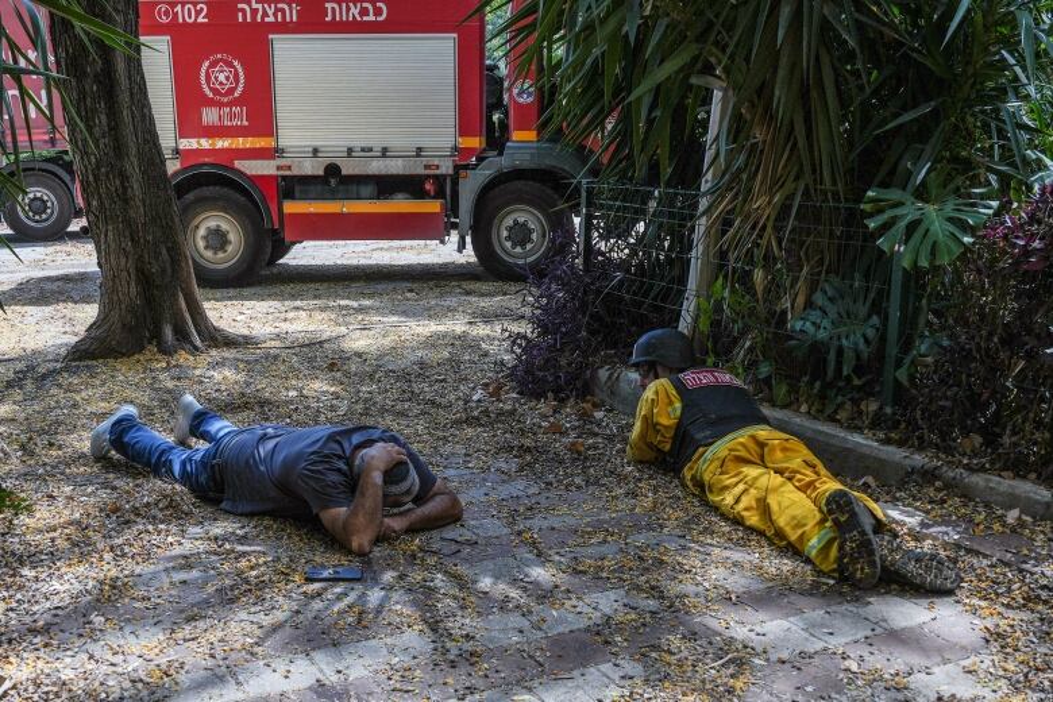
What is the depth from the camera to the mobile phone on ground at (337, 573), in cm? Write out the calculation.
Edge pixels: (304, 574), (364, 573)
Actual span across the line of sight ≈ 20.7 cm
Span in the image = √((364 − 304)² + (574 − 573)²) = 60 px
Focal length ≈ 1050 px
Distance = focal length × actual span / span in the image = 1050 × 20.7 / 60 = 362.2 cm
